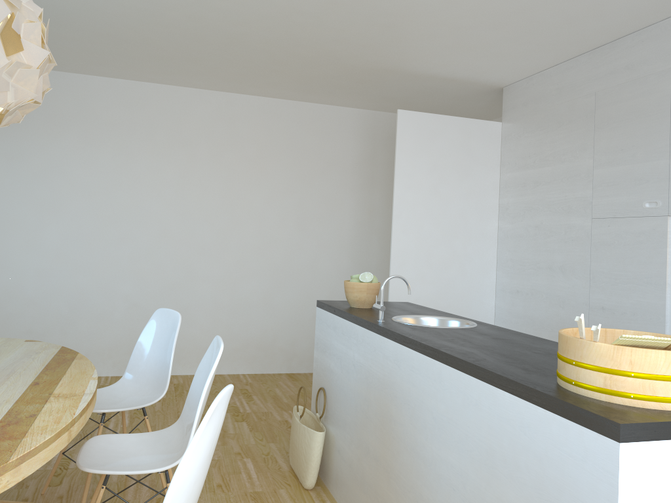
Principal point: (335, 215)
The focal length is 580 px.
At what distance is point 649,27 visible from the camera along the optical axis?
137 inches

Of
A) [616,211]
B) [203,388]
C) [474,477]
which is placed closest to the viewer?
[474,477]

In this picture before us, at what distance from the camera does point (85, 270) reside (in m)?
5.19

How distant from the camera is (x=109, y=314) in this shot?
17.2 feet

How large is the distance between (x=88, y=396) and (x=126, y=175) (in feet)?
11.9

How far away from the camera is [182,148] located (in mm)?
5469

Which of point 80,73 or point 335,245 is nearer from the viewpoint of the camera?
point 80,73

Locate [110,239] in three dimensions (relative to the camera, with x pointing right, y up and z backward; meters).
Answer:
(-2.04, -0.22, -5.26)

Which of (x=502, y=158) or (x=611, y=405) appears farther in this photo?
(x=502, y=158)

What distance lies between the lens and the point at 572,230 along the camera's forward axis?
4.02 m

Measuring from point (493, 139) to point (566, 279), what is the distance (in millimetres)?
1424

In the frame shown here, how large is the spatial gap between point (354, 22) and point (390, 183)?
2608 mm

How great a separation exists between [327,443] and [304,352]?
2657 millimetres

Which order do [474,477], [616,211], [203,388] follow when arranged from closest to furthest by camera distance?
[474,477]
[203,388]
[616,211]

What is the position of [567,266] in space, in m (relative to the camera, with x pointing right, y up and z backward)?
(1.62, -0.36, -4.05)

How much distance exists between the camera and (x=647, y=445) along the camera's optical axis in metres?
1.23

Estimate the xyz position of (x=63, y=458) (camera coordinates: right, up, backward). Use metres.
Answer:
(-1.54, -1.38, -3.29)

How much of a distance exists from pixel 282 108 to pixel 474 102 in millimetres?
1860

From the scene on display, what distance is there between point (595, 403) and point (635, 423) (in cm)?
15

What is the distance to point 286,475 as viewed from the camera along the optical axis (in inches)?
126

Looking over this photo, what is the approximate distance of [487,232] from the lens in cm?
487

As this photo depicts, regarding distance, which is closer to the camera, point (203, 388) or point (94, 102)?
point (203, 388)

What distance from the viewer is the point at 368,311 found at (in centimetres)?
305
